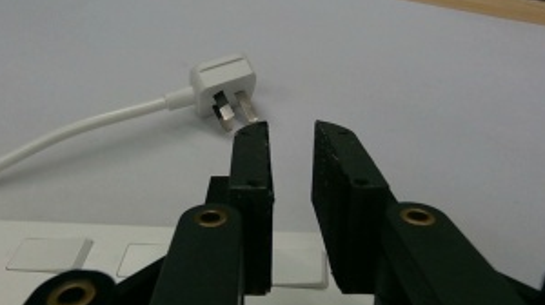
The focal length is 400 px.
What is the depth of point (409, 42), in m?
0.290
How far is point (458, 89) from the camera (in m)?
0.243
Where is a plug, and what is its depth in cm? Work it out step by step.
Position in the image: (224, 75)
Endpoints: (220, 59), (230, 129)
Apparent size = √((230 - 220)² + (129 - 59)²) = 71 px
Real size ≈ 4.0 cm
Depth = focal length · real size / apparent size = 400 · 4.0 / 71 = 22.5 cm
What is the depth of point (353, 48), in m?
0.291
